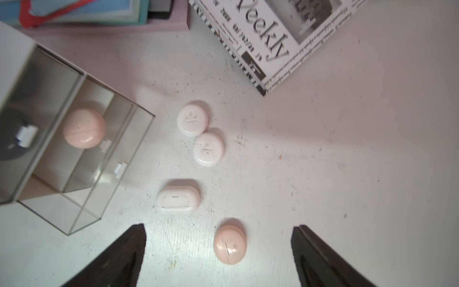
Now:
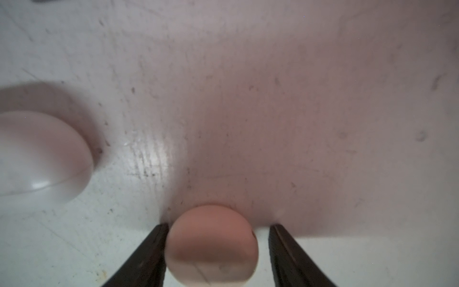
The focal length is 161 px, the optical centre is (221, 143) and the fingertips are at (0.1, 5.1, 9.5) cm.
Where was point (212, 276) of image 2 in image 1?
[230, 256]
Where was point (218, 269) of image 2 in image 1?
[232, 252]
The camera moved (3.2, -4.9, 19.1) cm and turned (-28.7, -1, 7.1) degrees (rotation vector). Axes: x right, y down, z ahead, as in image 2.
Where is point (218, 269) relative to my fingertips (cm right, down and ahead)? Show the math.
Same point in image 1: (232, 252)
Lens distortion: small, but non-square pixels can throw off triangulation
Depth ≈ 7.5 cm
Right of the camera ≈ -0.1 cm
Down from the camera ≈ 5.5 cm
From the fingertips = (right, down, depth) - fingertips = (-0.1, 5.5, 7.5) - (0.1, 5.1, 9.5) = (-0.2, 0.4, -2.0) cm
Between the fingers? yes
